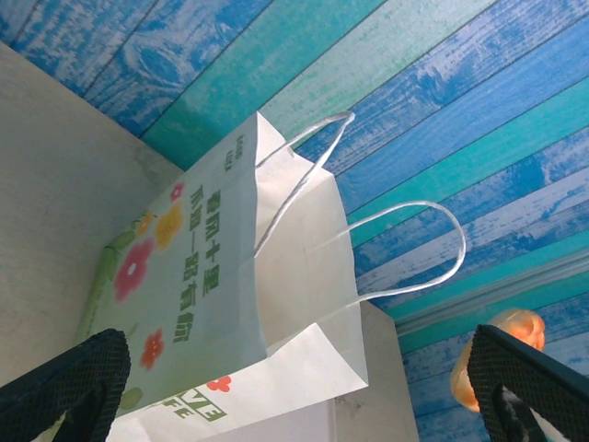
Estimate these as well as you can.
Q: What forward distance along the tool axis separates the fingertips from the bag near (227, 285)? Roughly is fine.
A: About 11 centimetres.
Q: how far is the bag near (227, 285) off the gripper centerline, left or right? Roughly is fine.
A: About 4 centimetres to the left, I think.
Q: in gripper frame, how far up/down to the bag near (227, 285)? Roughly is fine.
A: It's 6 centimetres down in the gripper's frame.
